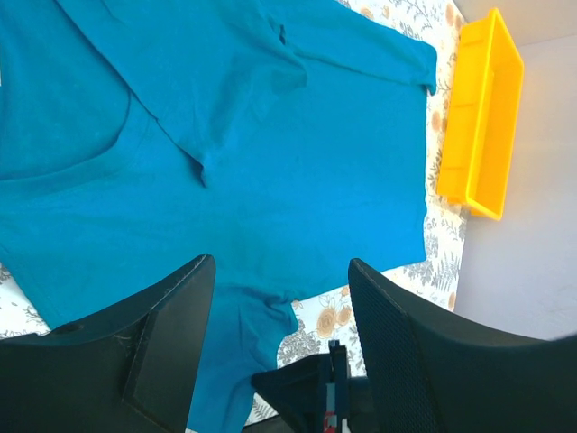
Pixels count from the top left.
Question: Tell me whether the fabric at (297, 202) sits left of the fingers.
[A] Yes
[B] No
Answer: B

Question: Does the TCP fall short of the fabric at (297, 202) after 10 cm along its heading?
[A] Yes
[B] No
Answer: A

